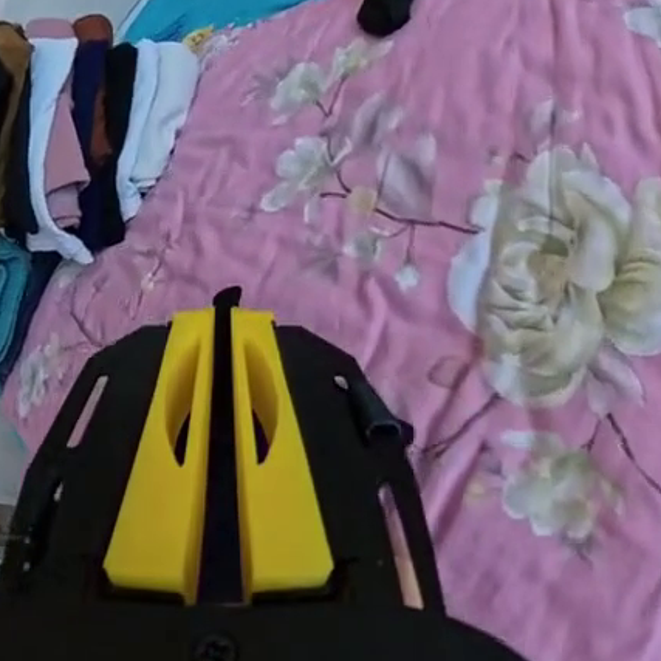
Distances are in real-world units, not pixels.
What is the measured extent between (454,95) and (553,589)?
0.386 m

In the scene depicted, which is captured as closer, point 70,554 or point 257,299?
point 70,554

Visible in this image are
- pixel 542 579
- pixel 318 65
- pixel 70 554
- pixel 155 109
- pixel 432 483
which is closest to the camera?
pixel 70 554

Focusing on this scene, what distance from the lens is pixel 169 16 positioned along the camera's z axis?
960 mm

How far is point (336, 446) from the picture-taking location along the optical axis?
0.264ft

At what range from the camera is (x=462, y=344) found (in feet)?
1.009

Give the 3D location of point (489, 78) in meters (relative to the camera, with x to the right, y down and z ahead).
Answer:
(0.156, -0.220, 0.348)

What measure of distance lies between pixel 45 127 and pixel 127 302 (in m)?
0.274

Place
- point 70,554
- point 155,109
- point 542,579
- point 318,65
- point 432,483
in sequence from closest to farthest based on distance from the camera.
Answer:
point 70,554 < point 542,579 < point 432,483 < point 318,65 < point 155,109

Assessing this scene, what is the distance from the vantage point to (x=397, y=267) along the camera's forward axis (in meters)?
0.354

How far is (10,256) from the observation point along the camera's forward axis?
0.602m

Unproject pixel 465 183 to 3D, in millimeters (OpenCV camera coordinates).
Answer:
(115, -117, 343)

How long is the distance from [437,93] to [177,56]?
1.574 ft

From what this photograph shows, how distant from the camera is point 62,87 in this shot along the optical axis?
0.456 meters

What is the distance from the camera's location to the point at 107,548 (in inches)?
2.19

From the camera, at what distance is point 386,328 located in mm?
341

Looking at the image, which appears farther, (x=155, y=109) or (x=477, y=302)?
(x=155, y=109)

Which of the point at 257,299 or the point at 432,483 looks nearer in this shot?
the point at 432,483

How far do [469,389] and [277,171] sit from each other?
1.027 ft

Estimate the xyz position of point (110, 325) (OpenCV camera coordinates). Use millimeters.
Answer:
(-283, -5, 510)

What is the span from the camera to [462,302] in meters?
0.318

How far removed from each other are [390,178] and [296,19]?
1.295ft

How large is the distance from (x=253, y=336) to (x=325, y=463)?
3.9 cm
